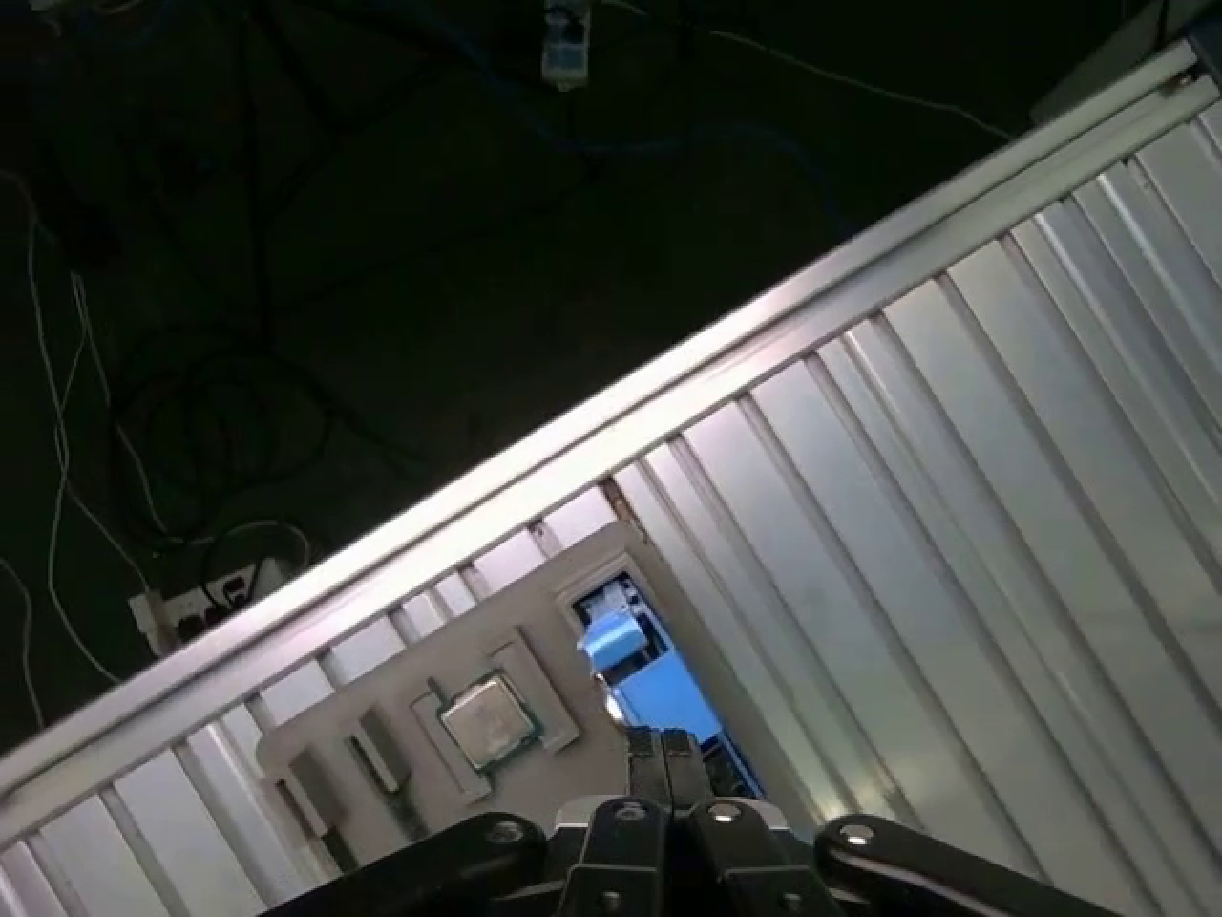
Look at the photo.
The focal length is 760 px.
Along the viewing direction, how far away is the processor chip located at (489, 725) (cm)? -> 33.9 centimeters
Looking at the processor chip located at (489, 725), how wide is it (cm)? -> 3.4 centimeters
